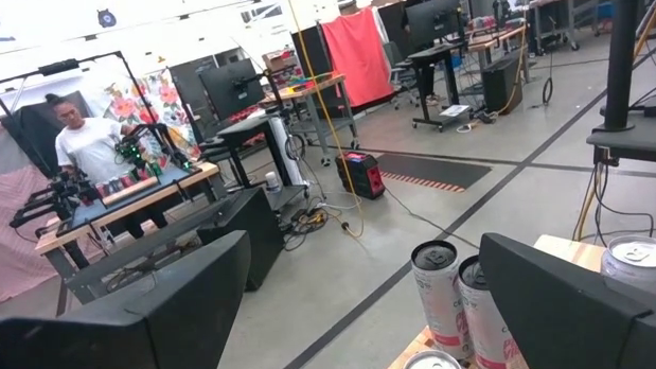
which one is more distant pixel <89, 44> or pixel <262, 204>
pixel <89, 44>

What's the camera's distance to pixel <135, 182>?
8.9 ft

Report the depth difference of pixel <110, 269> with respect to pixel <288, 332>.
1.4 ft

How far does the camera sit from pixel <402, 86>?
19.0 ft

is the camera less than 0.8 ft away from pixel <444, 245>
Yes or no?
no

